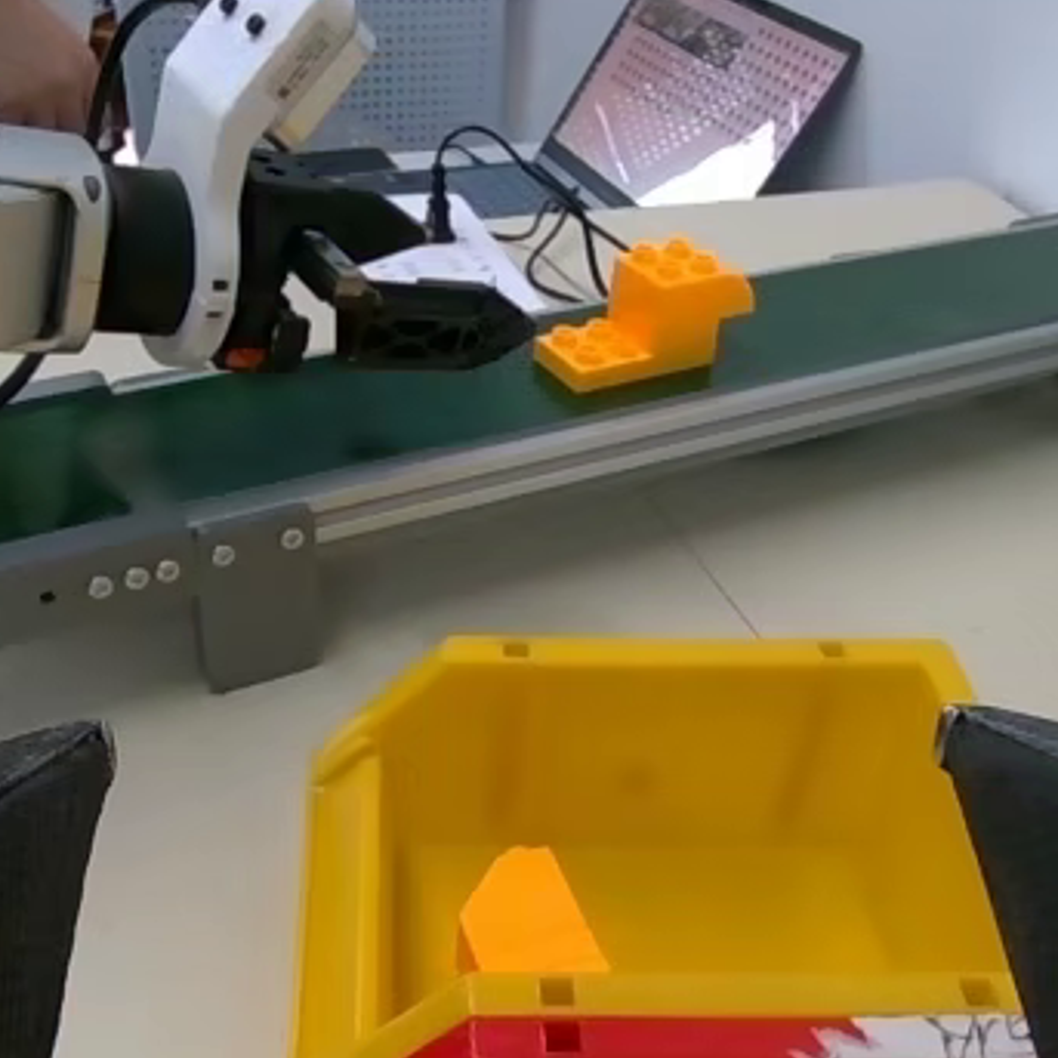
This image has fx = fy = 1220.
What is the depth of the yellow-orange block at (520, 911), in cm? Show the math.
Real size: about 3.0 cm
Edge pixels: (464, 911), (581, 911)
Apparent size = 581 - 464 = 117 px
Distance = focal length * real size / apparent size = 1220 * 3.0 / 117 = 31.3 cm
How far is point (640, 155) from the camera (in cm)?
122.7
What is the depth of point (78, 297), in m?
0.35
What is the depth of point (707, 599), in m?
0.48
